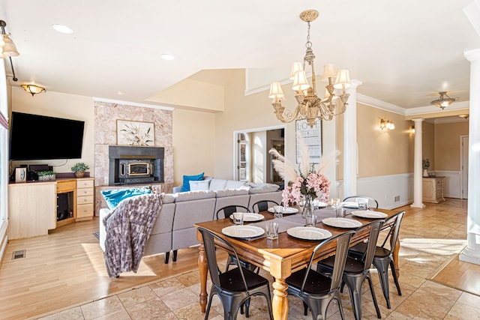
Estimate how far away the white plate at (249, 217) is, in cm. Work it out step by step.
Opposite edges: (229, 216), (264, 218)
Real span: about 34.0 cm
Span in the image = sqrt((264 - 229)^2 + (218 - 216)^2) = 35 px
Focal length: about 260 px
Distance = focal length * real span / span in the image = 260 * 34.0 / 35 = 252.6 cm
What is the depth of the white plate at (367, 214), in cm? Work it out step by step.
Opposite edges: (351, 214), (387, 214)
Real span: about 36.2 cm
Span in the image = 387 - 351 = 36 px
Distance = focal length * real span / span in the image = 260 * 36.2 / 36 = 261.4 cm
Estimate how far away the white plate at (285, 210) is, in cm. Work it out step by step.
Opposite edges: (268, 209), (298, 211)
Real span: about 32.8 cm
Span in the image = sqrt((298 - 268)^2 + (211 - 209)^2) = 30 px
Distance = focal length * real span / span in the image = 260 * 32.8 / 30 = 284.3 cm
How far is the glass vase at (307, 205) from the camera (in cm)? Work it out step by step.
Opposite edges: (308, 194), (307, 216)
Real span: about 20.7 cm
Span in the image = sqrt((308 - 307)^2 + (216 - 194)^2) = 22 px
Distance = focal length * real span / span in the image = 260 * 20.7 / 22 = 244.6 cm
